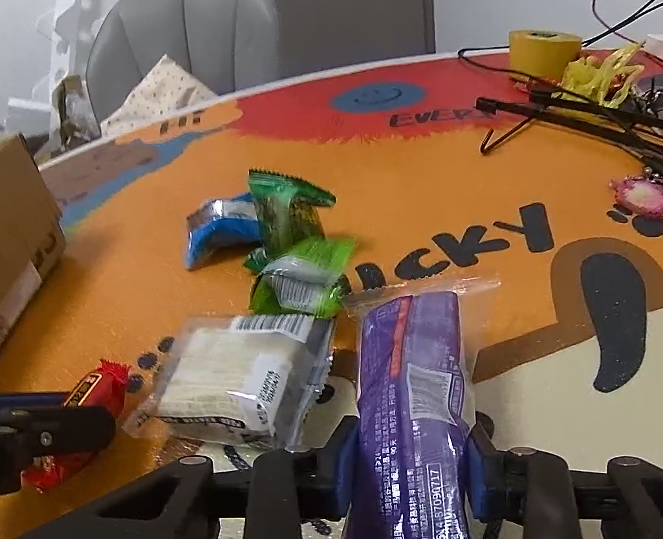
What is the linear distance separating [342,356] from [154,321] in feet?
0.381

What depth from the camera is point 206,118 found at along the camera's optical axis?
0.520 meters

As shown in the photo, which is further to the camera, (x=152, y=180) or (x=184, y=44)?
(x=184, y=44)

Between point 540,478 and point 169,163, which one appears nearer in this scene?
point 540,478

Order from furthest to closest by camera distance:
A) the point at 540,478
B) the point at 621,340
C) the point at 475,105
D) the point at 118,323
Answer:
1. the point at 475,105
2. the point at 118,323
3. the point at 621,340
4. the point at 540,478

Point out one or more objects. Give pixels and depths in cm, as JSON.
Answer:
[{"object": "long purple snack packet", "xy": [411, 357], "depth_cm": 13.6}, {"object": "yellow tape roll", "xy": [543, 50], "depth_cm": 43.4}, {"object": "grey chair", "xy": [186, 40], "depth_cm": 103.6}]

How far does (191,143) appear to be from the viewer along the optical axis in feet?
1.523

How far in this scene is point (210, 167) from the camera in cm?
40.8

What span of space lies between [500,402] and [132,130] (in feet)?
1.761

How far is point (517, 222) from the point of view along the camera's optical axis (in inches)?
10.84

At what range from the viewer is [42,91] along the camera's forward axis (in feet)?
5.331

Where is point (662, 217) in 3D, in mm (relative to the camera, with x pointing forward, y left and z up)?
(260, -211, 39)

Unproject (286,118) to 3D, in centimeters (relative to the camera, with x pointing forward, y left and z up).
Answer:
(46.8, 4.8, 15.1)

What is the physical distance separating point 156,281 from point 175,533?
24.5 centimetres

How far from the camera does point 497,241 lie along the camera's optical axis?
0.871 feet

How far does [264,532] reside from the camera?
6.5 centimetres

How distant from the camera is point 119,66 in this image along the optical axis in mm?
998

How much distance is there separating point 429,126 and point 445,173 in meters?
0.086
